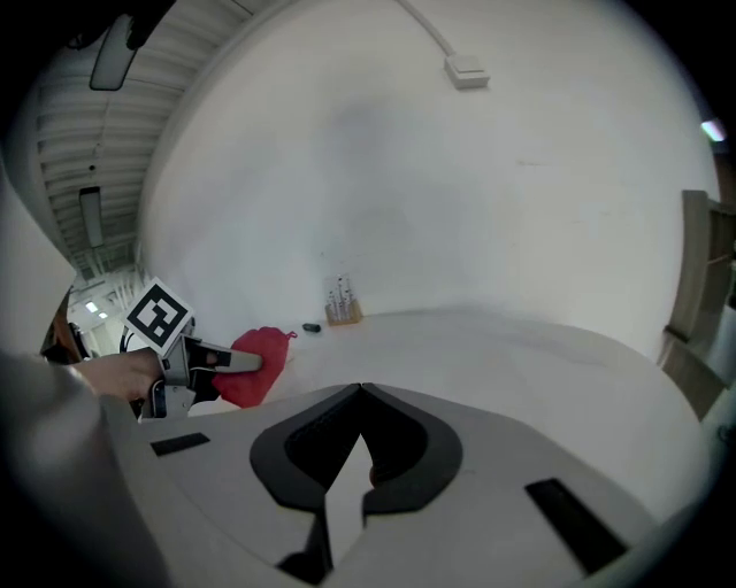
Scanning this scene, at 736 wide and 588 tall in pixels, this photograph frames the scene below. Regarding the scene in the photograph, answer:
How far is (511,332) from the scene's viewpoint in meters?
0.265

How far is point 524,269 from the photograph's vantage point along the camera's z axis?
0.330 meters

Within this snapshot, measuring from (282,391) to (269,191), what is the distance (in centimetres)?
56.9

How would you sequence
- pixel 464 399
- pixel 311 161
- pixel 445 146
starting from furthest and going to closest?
pixel 311 161, pixel 445 146, pixel 464 399

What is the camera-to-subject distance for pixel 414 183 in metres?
0.353

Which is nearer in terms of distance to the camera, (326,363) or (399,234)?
(326,363)

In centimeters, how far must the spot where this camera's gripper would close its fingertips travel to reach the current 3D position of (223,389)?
22.1

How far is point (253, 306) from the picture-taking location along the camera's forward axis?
2.091ft

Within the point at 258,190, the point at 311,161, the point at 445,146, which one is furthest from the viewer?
the point at 258,190

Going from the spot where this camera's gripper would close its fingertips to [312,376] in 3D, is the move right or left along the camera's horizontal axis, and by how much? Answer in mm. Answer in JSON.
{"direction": "left", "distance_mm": 104}

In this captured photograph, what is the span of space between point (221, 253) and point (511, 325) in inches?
40.09

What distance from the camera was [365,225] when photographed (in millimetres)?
422

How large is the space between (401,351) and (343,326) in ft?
0.719

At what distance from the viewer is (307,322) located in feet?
1.861

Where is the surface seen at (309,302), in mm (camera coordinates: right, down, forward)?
(-188, 20, 543)

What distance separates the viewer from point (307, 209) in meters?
0.452

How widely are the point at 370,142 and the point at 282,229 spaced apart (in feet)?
1.169

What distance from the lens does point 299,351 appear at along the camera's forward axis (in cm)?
41.6

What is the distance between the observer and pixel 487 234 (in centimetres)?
34.0

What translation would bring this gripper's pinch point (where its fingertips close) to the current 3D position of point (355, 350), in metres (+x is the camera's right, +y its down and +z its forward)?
(-0.020, 0.065, 0.260)

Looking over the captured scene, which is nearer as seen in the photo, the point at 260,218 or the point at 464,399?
the point at 464,399

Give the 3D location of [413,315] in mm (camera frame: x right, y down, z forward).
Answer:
(117, 49, 439)

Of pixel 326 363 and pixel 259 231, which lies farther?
pixel 259 231

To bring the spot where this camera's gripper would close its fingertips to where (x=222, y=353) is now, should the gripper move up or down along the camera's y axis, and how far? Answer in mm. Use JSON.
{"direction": "down", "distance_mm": 21}

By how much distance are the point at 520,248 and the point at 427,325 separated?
290 mm

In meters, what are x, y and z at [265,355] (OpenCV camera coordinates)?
(-0.166, 0.095, 0.248)

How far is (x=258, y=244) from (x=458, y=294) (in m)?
0.654
